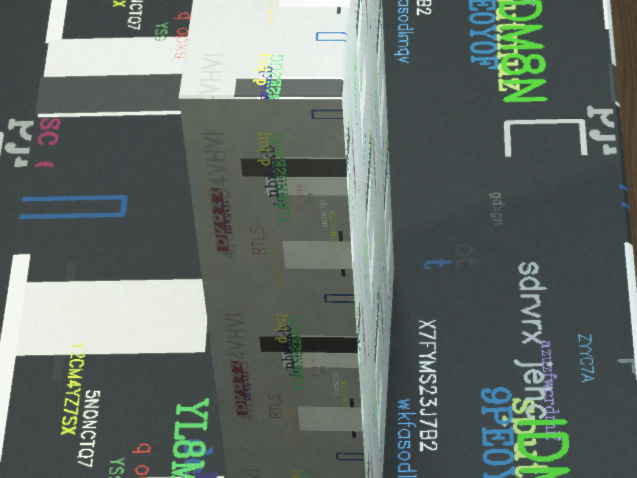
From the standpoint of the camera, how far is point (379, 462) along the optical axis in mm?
994

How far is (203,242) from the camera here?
2.675 ft

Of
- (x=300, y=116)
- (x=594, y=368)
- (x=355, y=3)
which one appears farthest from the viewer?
(x=594, y=368)

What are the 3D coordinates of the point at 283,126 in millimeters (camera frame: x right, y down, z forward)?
(-11, -36, 775)

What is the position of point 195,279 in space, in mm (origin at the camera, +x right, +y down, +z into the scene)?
(-56, 18, 1103)

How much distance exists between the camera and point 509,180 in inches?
44.71

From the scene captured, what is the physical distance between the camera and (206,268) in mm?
825

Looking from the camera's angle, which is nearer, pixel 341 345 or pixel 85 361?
pixel 341 345

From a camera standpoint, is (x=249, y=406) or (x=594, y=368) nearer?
(x=249, y=406)

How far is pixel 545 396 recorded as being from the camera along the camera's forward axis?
104.4 centimetres

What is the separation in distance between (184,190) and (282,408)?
284mm

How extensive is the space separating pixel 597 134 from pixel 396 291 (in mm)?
136

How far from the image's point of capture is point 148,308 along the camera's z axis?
109.2 cm

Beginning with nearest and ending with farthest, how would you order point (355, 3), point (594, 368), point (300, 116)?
1. point (300, 116)
2. point (355, 3)
3. point (594, 368)

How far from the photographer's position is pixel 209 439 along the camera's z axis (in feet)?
3.404

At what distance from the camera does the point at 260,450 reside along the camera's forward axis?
35.19 inches

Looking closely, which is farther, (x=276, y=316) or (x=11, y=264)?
(x=11, y=264)

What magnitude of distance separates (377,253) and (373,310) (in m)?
0.033

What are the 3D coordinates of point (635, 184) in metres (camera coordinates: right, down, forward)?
(0.286, -0.049, 2.201)

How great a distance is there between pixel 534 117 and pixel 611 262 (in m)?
0.101

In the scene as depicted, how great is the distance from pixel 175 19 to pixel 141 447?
27.6 cm

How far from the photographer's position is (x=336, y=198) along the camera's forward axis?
2.613ft

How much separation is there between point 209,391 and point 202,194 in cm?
27.0
